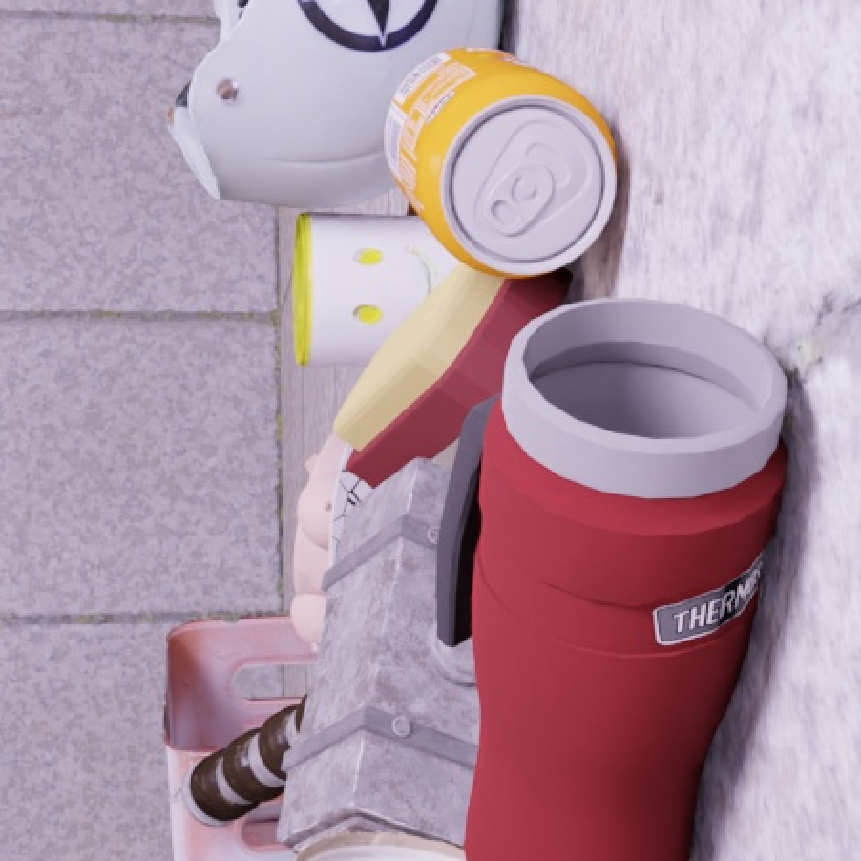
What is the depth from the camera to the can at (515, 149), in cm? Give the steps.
Edges: (386, 162), (617, 162)
Actual span across the line of sight ~ 9.5 cm
Span in the image = 617 - 386 = 231 px
Focal length ~ 1750 px
Distance from the camera = focal length * actual span / span in the image = 1750 * 9.5 / 231 = 72.0 cm
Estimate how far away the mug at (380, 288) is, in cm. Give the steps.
Edges: (292, 265), (454, 265)
Actual span across the line of sight ~ 8.8 cm
Span in the image = 454 - 292 = 162 px
Distance from the camera = focal length * actual span / span in the image = 1750 * 8.8 / 162 = 95.1 cm
